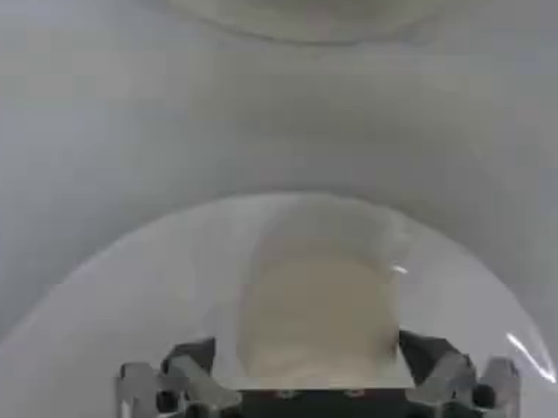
[INFO] point [410, 310] compared to point [545, 124], nearer: point [410, 310]
[INFO] depth order point [69, 280] vs point [552, 363] - farther: point [552, 363]
[INFO] point [146, 259] depth value: 216 mm
[INFO] point [233, 162] distance from viewpoint: 238 mm
[INFO] d(point [233, 162], point [137, 24]): 84 mm
[INFO] point [137, 24] observed depth: 241 mm
